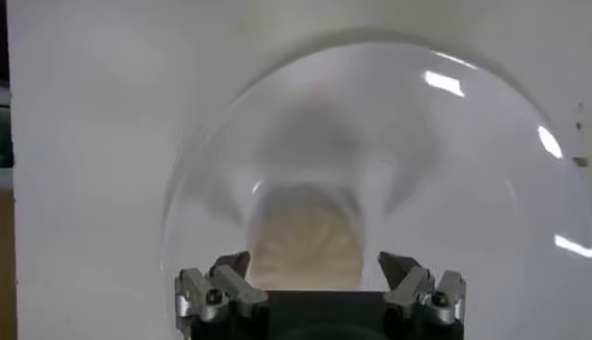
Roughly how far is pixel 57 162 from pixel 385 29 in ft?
0.868

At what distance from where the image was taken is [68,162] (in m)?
0.252

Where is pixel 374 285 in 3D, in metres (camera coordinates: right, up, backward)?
(0.061, -0.090, -0.261)

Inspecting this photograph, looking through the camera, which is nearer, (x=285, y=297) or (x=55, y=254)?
(x=285, y=297)

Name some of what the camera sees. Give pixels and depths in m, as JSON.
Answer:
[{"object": "baozi", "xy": [306, 240], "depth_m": 0.251}, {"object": "plate", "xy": [483, 162], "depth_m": 0.250}]

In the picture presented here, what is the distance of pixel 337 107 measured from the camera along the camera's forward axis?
24.7cm

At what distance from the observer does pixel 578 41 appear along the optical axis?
0.265 m

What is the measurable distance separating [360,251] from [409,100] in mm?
116

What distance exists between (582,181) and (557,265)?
69mm

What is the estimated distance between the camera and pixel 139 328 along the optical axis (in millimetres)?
249

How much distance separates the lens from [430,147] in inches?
9.88

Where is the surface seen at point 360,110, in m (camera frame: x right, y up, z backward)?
(0.047, 0.043, -0.248)

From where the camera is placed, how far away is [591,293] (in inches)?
9.79

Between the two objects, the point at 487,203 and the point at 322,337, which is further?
the point at 487,203

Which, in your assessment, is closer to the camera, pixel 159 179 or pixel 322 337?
pixel 322 337

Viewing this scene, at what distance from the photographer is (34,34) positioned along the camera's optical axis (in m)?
0.255

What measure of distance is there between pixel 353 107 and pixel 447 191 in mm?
95

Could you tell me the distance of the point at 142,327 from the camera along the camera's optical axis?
24.9cm
